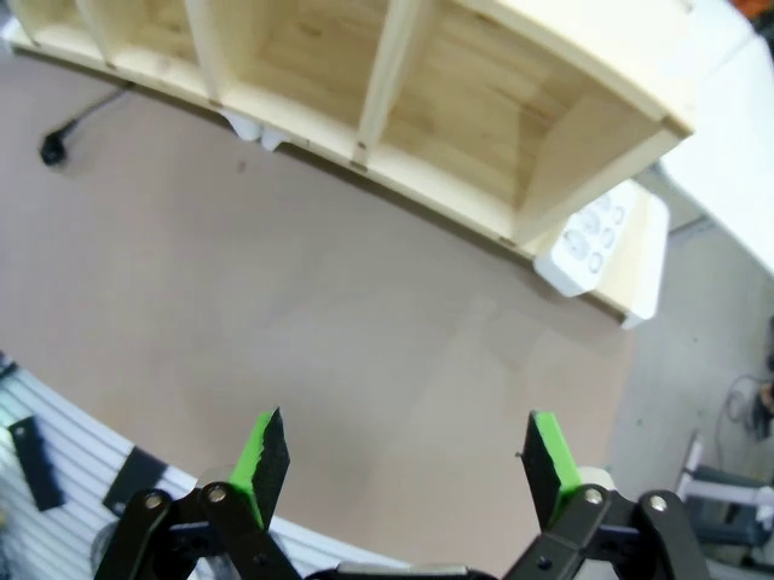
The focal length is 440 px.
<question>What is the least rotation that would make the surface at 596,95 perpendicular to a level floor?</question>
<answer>1 degree</answer>
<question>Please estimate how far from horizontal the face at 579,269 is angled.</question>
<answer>1 degree</answer>
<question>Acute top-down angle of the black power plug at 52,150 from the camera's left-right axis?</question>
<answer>60 degrees</answer>
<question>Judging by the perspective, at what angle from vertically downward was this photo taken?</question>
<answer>16 degrees</answer>
